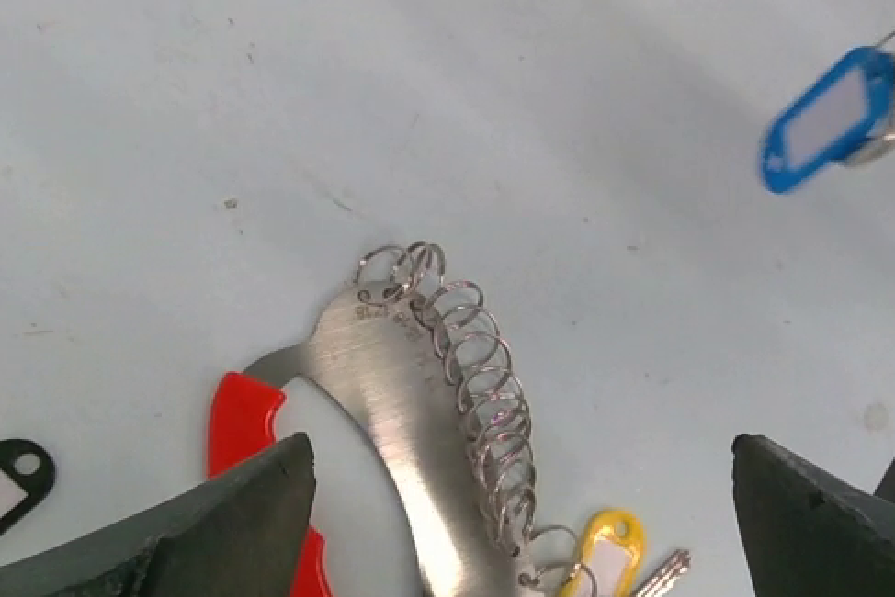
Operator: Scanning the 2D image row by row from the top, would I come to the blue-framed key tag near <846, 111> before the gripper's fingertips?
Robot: yes
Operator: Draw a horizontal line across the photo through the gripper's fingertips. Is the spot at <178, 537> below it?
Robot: yes
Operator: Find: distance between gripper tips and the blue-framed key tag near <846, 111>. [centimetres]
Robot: 11.2 cm
